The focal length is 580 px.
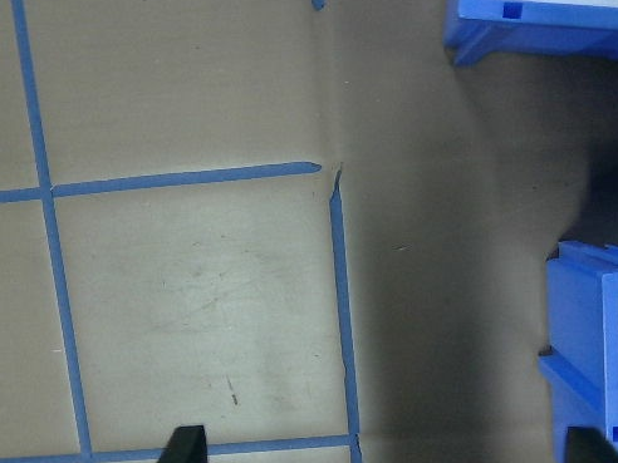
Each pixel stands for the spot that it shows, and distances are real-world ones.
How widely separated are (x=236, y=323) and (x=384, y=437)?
161 mm

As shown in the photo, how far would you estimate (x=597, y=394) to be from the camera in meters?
0.367

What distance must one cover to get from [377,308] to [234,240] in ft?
0.434

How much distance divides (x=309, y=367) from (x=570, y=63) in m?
0.323

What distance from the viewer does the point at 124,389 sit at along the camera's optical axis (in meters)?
0.507

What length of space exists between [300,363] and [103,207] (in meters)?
0.211

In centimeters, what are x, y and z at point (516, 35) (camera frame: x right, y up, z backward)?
(14.0, 13.1, -39.1)

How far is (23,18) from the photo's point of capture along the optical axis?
48.1 cm

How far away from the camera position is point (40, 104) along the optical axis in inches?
19.20

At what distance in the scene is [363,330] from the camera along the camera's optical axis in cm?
48.5

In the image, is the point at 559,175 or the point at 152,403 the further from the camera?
the point at 152,403

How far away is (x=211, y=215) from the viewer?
0.486 meters

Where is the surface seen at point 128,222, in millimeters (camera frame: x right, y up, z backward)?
(-151, 7, -492)

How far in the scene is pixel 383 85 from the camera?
464 mm

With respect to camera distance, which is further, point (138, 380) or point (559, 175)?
point (138, 380)

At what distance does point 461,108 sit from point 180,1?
0.782 ft

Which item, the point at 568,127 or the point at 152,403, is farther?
the point at 152,403

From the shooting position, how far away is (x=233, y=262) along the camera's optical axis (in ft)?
1.602

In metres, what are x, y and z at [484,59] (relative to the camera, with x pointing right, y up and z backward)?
(0.137, 0.135, -0.456)

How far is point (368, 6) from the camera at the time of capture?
1.506 feet

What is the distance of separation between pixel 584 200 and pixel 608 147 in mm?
45
